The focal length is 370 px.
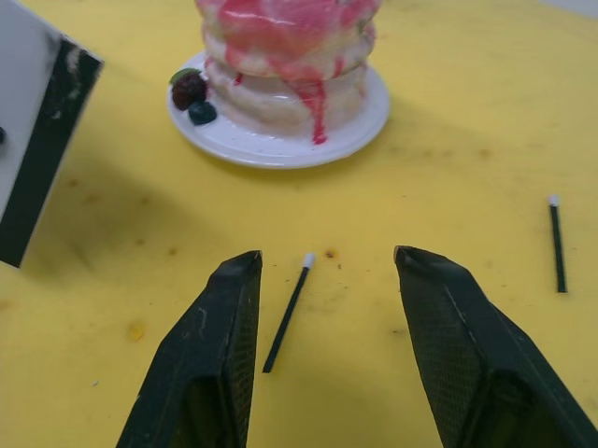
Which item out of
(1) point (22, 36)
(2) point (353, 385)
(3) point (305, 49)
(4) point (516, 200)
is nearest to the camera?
(1) point (22, 36)

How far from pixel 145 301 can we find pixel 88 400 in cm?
3.6

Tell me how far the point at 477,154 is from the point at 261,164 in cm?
11.8

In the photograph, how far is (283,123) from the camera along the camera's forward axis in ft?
0.568

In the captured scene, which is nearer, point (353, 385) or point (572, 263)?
point (353, 385)

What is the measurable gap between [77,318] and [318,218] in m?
0.103

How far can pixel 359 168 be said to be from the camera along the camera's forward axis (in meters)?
0.187

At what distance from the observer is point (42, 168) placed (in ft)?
0.377

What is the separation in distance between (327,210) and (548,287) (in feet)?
0.318

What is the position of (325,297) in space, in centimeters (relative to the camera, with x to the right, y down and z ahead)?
(1.2, 2.9, 14.3)

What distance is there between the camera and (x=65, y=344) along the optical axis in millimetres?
129

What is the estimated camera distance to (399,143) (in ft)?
0.656

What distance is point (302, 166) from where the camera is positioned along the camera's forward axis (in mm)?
172

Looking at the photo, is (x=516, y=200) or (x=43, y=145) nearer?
(x=43, y=145)

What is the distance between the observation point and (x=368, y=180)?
0.598 feet

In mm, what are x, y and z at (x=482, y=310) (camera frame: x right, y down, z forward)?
(35, 16, 67)

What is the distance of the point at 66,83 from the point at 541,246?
189 millimetres

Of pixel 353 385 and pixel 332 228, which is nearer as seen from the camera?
pixel 353 385

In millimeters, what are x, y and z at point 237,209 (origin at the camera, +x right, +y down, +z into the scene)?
(-27, -6, 169)

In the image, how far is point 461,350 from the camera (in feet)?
0.212

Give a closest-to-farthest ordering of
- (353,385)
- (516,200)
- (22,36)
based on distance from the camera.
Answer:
(22,36)
(353,385)
(516,200)

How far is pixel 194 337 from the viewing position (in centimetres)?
6.5

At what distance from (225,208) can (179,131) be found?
0.063m
